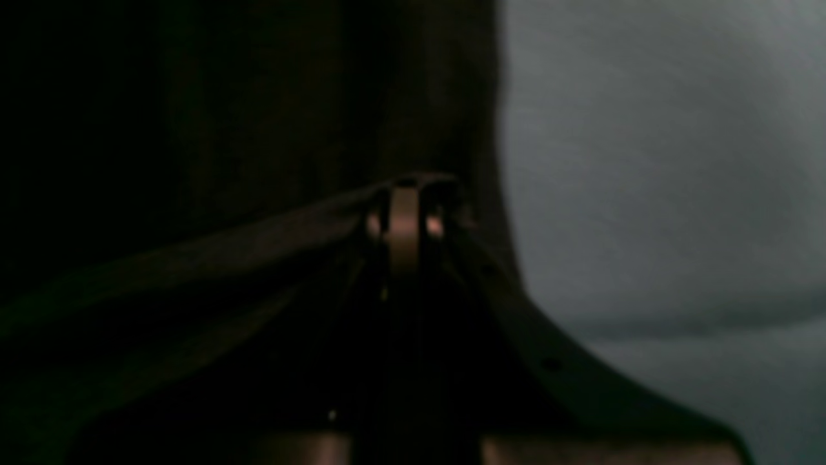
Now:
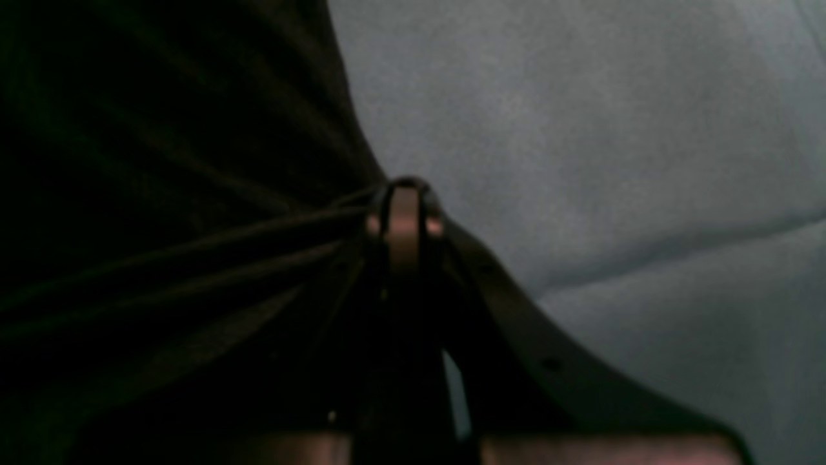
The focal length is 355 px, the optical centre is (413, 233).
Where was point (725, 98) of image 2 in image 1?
out of view
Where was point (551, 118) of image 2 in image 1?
[744, 151]
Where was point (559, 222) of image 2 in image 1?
[741, 267]
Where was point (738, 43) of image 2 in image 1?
out of view
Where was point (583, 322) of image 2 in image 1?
[759, 384]
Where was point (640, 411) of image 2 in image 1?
on the gripper
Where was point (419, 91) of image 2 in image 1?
[596, 108]
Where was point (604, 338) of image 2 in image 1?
[783, 407]
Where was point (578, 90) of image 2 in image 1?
[780, 124]
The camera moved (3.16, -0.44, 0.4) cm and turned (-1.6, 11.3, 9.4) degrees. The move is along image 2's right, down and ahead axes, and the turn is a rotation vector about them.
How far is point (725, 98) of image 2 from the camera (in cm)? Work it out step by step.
In image 1: out of view, so can't triangulate
Estimated depth ≈ 15.5 cm
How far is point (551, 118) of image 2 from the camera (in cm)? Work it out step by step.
In image 1: (744, 151)
Lens distortion: small
Corrected for the turn = (744, 151) rotated by (1.6, -11.3, -9.4) degrees = (619, 112)
Disparity in x = 619 − 551 = 68 px
Pixels from centre = 619 − 413 = 206 px
Depth = (focal length × move right − pixels from centre × move ahead) / disparity = (355 × 3.16 − 206 × 0.4) / 68 = (1121.8 − 82.4) / 68 = 1039.4 / 68 = 15.3 cm
